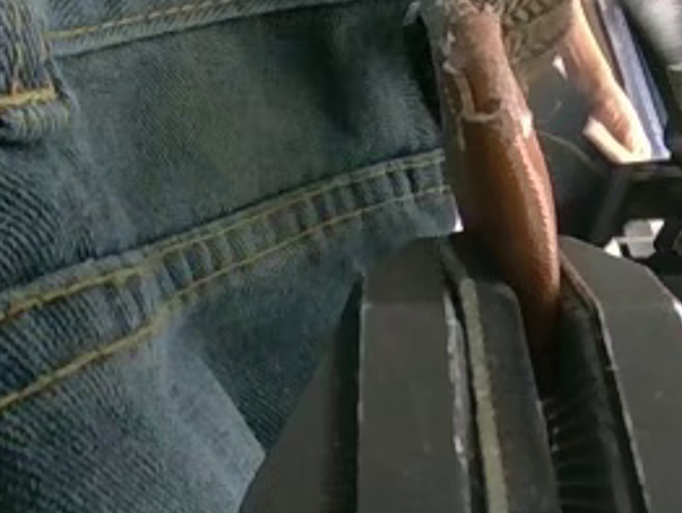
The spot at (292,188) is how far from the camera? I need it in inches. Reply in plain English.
The depth of the spot at (292,188) is 7.1 in.

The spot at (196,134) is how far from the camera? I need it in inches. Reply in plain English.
The depth of the spot at (196,134) is 6.4 in.

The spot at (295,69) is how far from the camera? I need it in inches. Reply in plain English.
The depth of the spot at (295,69) is 7.4 in.

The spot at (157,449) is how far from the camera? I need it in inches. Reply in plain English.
The depth of the spot at (157,449) is 4.2 in.

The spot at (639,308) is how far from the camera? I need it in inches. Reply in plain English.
The depth of the spot at (639,308) is 2.9 in.

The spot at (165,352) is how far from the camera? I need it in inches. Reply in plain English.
The depth of the spot at (165,352) is 4.7 in.

